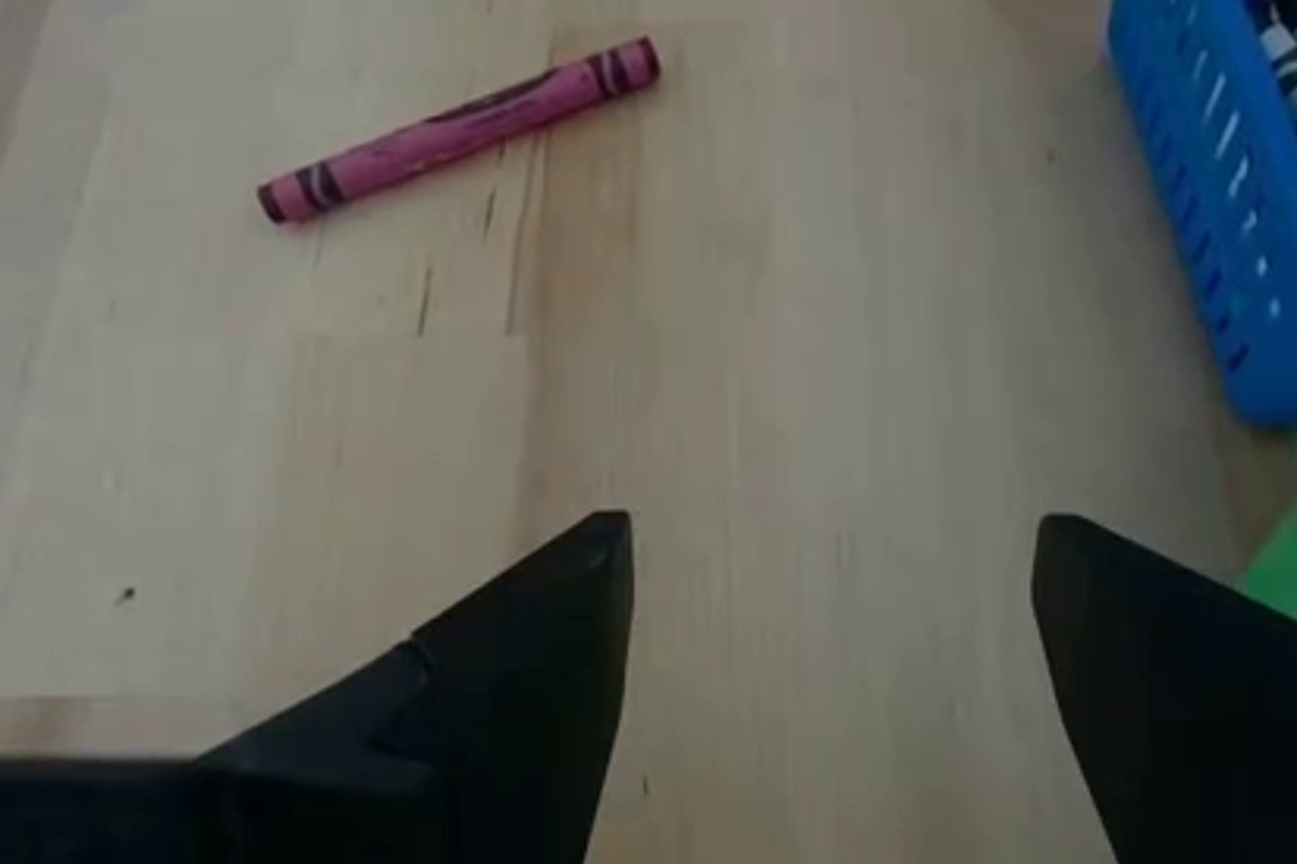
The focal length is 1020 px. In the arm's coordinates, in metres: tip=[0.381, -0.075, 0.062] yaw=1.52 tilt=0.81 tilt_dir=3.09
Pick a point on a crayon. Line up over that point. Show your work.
Crayon: pixel (456, 127)
Spot straight below the gripper: (814, 676)
Error right in the picture ~ -0.068 m
Error up in the picture ~ 0.104 m
Picture right, in the arm's axes = (cos(yaw), sin(yaw)) = (cos(1.52), sin(1.52)) = (0.051, 0.999)
Picture up, in the arm's axes = (-sin(yaw), cos(yaw)) = (-0.999, 0.051)
Move = error right * picture right + error up * picture up = -0.068 * (0.051, 0.999) + 0.104 * (-0.999, 0.051) = (-0.107, -0.063) m
New position = tip + move = (0.381, -0.075) + (-0.107, -0.063) = (0.274, -0.138) m
Length of the move = sqrt((-0.107)**2 + (-0.063)**2) = 0.124 m
Lined up before moving (within 0.02 m)? 0.124 >= 0.02, so no
